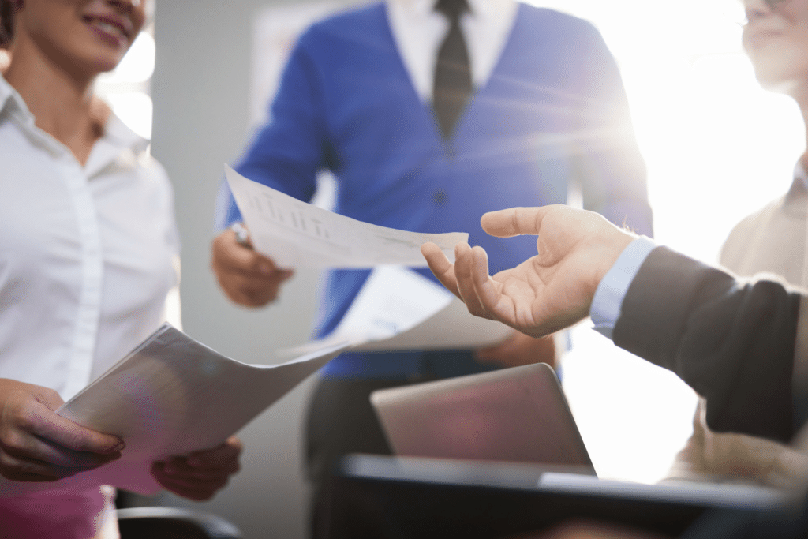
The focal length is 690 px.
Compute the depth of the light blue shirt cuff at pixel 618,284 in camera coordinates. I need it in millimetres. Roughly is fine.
637 mm
